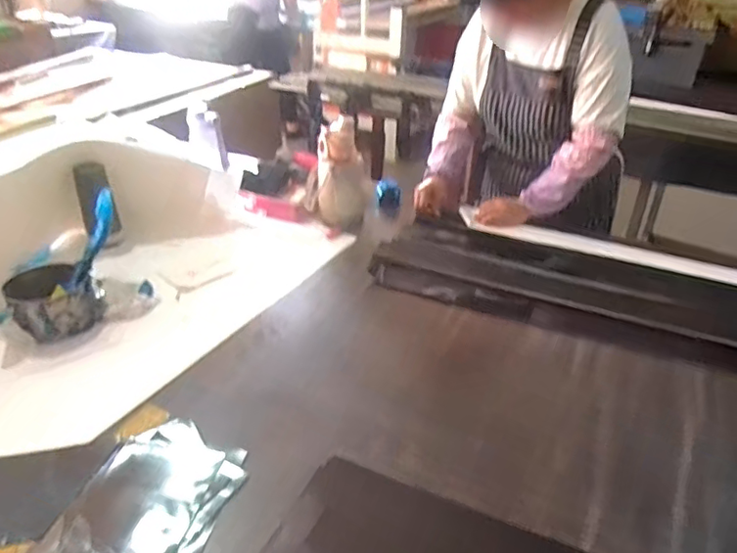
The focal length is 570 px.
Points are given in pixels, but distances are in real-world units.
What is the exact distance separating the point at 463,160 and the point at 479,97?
158mm

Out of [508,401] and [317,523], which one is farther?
[508,401]

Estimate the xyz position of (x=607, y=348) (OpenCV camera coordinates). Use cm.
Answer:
(41.3, 12.5, 98.2)

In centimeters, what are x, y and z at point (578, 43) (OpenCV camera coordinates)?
(45.0, -49.7, 122.2)

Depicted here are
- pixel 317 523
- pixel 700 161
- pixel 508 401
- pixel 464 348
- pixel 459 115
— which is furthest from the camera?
pixel 700 161

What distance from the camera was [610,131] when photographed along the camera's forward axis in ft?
4.162

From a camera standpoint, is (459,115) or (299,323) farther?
(459,115)

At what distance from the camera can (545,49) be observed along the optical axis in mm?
1299

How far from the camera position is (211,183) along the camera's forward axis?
1.384 meters

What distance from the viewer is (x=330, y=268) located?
1.244 metres

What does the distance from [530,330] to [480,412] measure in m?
0.247

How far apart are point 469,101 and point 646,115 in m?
1.063

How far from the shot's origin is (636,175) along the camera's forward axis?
6.306 ft

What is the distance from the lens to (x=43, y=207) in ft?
4.375

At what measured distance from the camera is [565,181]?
132.5 centimetres

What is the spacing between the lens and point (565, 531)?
68.2 centimetres

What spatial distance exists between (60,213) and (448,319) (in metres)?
0.969

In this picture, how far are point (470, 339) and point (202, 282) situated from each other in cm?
56.3

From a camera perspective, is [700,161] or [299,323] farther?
[700,161]

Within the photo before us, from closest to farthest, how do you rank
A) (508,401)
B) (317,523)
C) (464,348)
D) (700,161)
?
1. (317,523)
2. (508,401)
3. (464,348)
4. (700,161)

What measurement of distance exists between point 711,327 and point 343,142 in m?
0.849

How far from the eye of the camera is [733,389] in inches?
34.83

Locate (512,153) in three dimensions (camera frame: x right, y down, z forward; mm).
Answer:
(365, -312, 1449)
